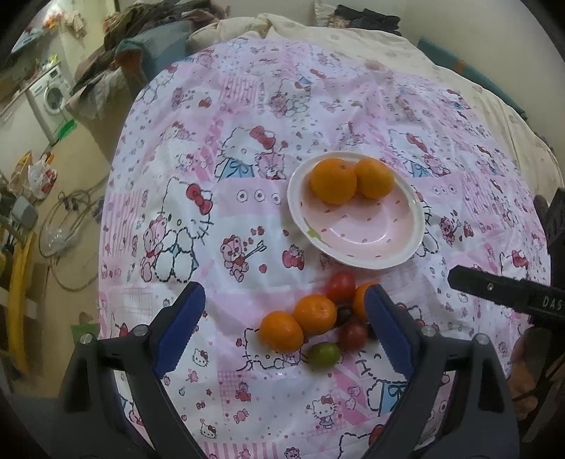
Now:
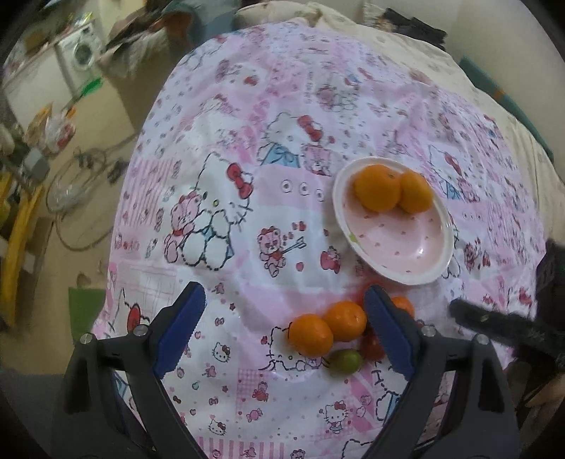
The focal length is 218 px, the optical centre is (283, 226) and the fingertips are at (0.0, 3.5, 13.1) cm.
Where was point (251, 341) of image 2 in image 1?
[226, 344]
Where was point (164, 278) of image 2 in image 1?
[143, 296]
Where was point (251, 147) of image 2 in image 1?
[208, 166]
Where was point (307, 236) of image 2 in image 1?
[266, 239]
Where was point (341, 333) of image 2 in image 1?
[310, 327]
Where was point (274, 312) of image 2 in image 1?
[244, 315]
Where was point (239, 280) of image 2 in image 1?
[207, 289]
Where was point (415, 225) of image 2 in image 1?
[380, 209]
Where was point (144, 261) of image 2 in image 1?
[126, 284]
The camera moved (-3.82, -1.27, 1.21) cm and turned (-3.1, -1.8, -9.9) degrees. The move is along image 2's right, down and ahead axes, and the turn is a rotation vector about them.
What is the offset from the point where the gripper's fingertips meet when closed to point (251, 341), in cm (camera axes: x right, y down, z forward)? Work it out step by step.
In image 1: (226, 344)
Lens distortion: too large to triangulate
Depth by eye ≈ 18.2 cm
Right of the camera ≈ -3.0 cm
Down from the camera ≈ 10.7 cm
From the fingertips = (right, down, depth) - fingertips = (-3.0, 10.7, 18.2) - (0.0, 3.5, 13.1) = (-3.0, 7.2, 5.1) cm
Between the fingers? no
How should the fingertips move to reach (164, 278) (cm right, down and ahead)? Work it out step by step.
In image 1: (143, 296)
Lens distortion: too large to triangulate
Depth by eye ≈ 18.8 cm
Right of the camera ≈ -11.8 cm
Down from the camera ≈ 5.1 cm
From the fingertips = (right, down, depth) - fingertips = (-11.8, 5.1, 18.8) - (0.0, 3.5, 13.1) = (-11.8, 1.6, 5.7) cm
Between the fingers? no
